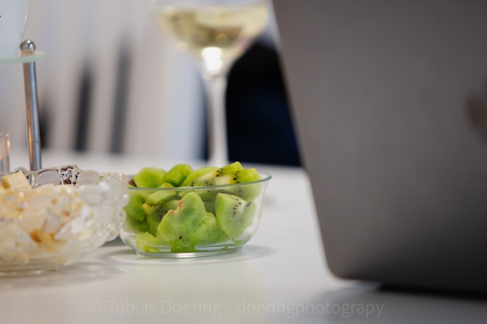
How far from the camera would you say the sliced kiwi at pixel <182, 220> is, in millimetres? Number only.

1048

How far from the camera would you say the metal rod of stand at pixel <31, 106> is, in millimetres? Number only.

1108

How far from the camera would you say the bowl rim at pixel <199, 187> is, in millimetres? Number only.

1059

How far from the camera would you say the clear glass bowl at pixel <186, 232> is, in millimetres? Number only.

1058

How far from the camera would you say pixel <318, 16> is, in millimetres? Number only.

941

How far from the camera would you say pixel <474, 14> is, in millimetres? Number only.

876

Is pixel <328, 7> out past 1800 mm from the camera?

no

